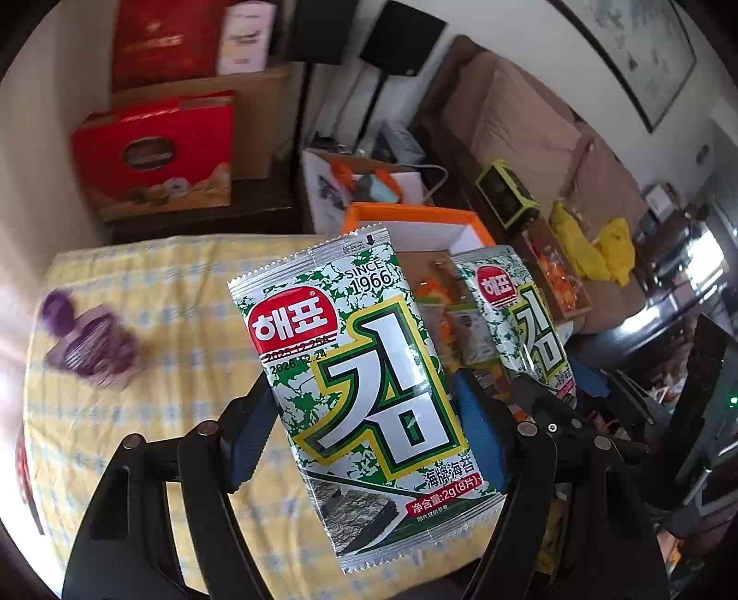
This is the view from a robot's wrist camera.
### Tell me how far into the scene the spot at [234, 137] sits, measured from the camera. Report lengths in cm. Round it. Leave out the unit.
48

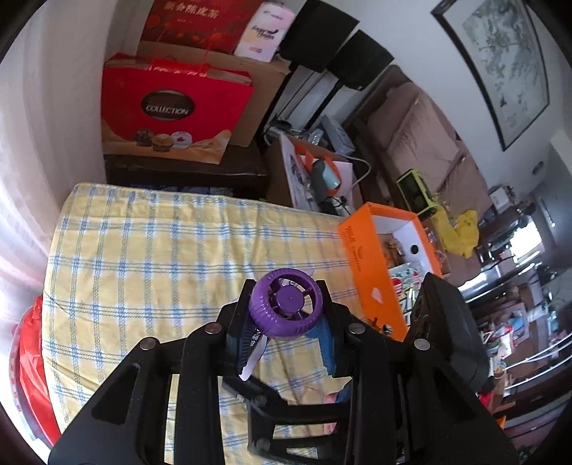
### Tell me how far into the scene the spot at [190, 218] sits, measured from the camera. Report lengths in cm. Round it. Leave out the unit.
24

